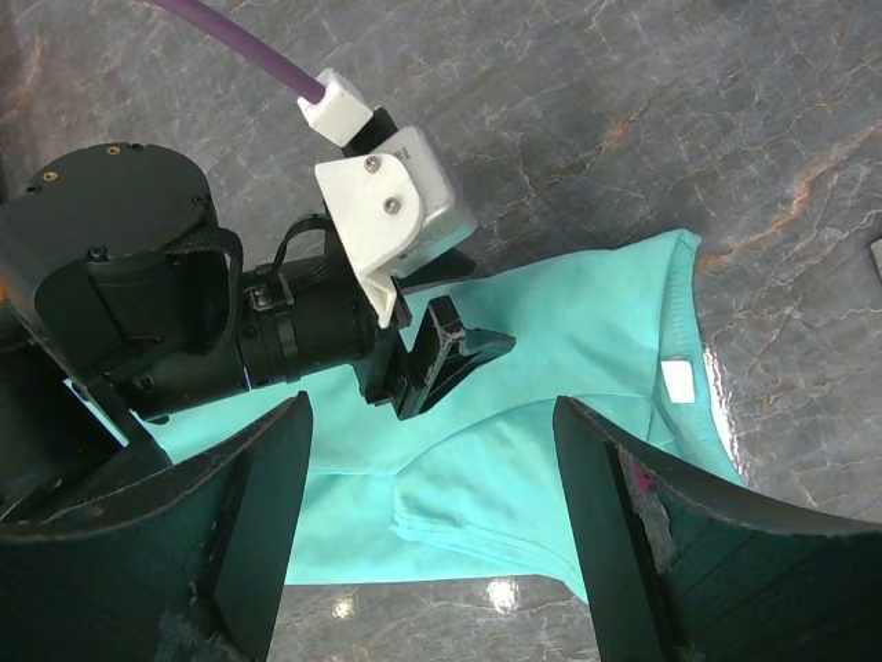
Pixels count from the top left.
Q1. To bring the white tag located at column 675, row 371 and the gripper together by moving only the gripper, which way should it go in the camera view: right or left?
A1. right

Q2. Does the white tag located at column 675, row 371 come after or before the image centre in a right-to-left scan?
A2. before

